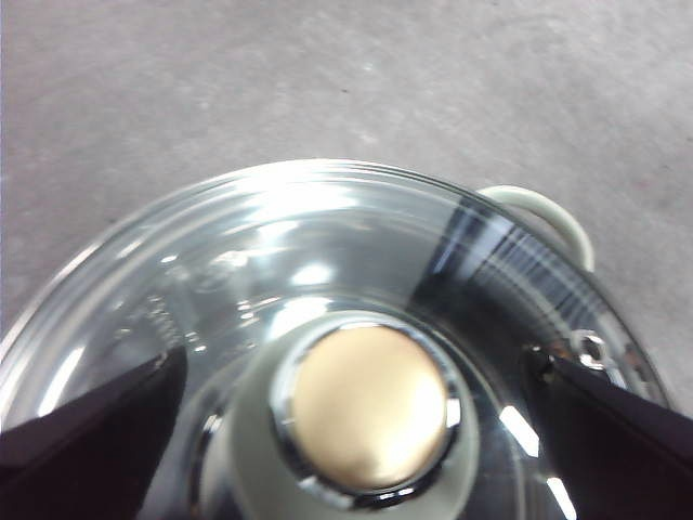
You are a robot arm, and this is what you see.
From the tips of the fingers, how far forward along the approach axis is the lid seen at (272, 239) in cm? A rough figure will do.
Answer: ~10 centimetres.
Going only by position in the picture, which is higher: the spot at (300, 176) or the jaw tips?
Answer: The spot at (300, 176).
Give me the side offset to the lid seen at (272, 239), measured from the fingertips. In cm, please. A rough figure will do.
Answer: 4 centimetres to the left.
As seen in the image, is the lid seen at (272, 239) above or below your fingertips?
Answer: Above.
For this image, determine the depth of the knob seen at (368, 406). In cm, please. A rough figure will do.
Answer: ~12 centimetres.
